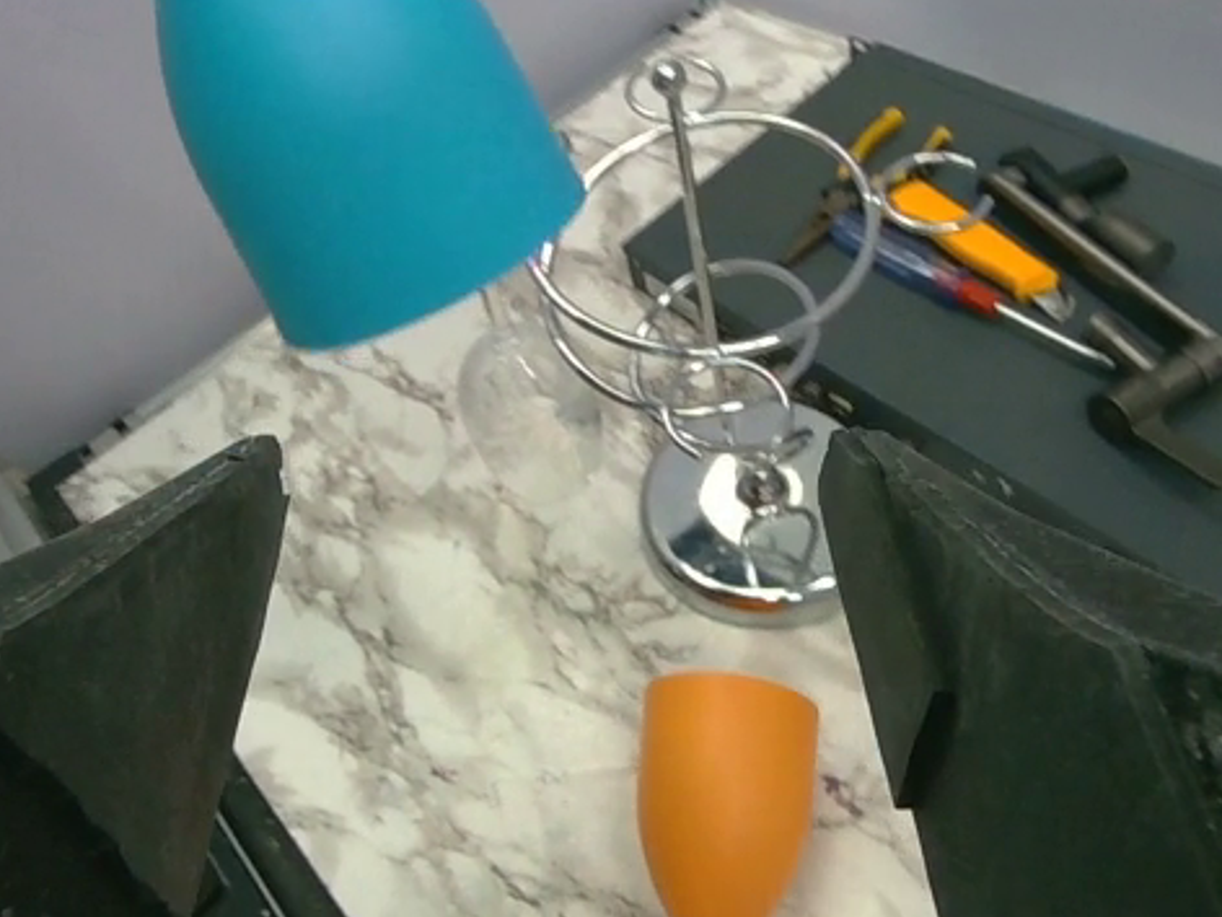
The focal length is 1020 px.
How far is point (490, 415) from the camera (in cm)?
49.1
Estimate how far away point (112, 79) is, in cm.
67.2
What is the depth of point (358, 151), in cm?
21.0
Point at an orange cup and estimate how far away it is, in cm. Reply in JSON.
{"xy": [726, 778], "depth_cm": 43.8}
